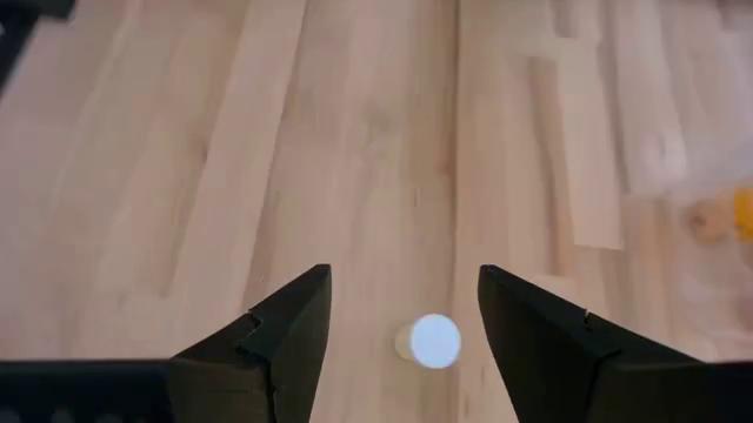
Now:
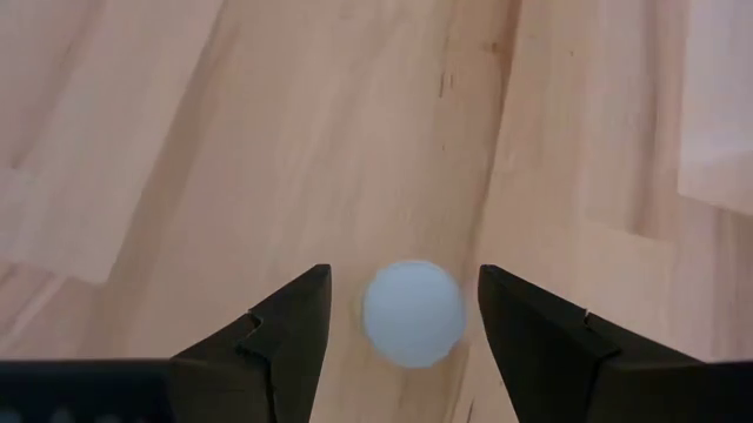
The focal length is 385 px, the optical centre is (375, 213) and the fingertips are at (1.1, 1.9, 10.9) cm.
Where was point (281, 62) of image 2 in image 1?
[313, 197]
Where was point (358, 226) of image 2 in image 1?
[377, 297]
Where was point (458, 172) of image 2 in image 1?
[433, 253]
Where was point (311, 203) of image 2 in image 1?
[346, 287]
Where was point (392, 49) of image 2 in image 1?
[380, 179]
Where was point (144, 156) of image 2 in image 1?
[239, 275]
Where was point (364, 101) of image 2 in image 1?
[367, 216]
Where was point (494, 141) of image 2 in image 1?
[454, 231]
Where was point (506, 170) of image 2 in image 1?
[464, 247]
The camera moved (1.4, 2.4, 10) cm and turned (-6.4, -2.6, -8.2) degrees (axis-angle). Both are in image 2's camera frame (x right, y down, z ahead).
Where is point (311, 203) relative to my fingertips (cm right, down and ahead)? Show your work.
Same point in image 1: (346, 287)
Lens distortion: small
Without the rotation = (346, 287) rotated by (6.4, 2.6, 8.2) degrees = (357, 240)
Disparity in x = 357 − 311 = 46 px
Pixels from centre = 357 − 375 = -18 px
Depth = (focal length × move right − pixels from centre × move ahead) ÷ disparity = (385 × 1.4 − (-18) × 10) ÷ 46 = (539 − (-180)) ÷ 46 = 719 ÷ 46 = 15.6 cm
Right of the camera = (x − centre x) × depth ÷ focal length = (311 − 375) × 15.6 ÷ 385 = -2.6 cm
Down from the camera = (y − centre y) × depth ÷ focal length = (203 − 213) × 15.6 ÷ 385 = -0.4 cm
Offset = (right, down, depth) − fingertips = (-2.6, -0.4, 15.6) − (1.1, 1.9, 10.9) = (-3.7, -2.3, 4.7) cm
Between the fingers? no
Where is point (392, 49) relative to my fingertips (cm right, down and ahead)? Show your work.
Same point in image 1: (380, 179)
Lens distortion: small
Without the rotation = (380, 179) rotated by (6.4, 2.6, 8.2) degrees = (406, 137)
Disparity in y = 137 − 49 = 88 px
Pixels from centre = 137 − 213 = -76 px
Depth = (focal length × move down − pixels from centre × move ahead) ÷ disparity = (385 × 2.4 − (-76) × 10) ÷ 88 = (924 − (-760)) ÷ 88 = 1684 ÷ 88 = 19.1 cm
Right of the camera = (x − centre x) × depth ÷ focal length = (392 − 375) × 19.1 ÷ 385 = 0.8 cm
Down from the camera = (y − centre y) × depth ÷ focal length = (49 − 213) × 19.1 ÷ 385 = -8.1 cm
Offset = (right, down, depth) − fingertips = (0.8, -8.1, 19.1) − (1.1, 1.9, 10.9) = (-0.3, -10.0, 8.2) cm
Between the fingers? no
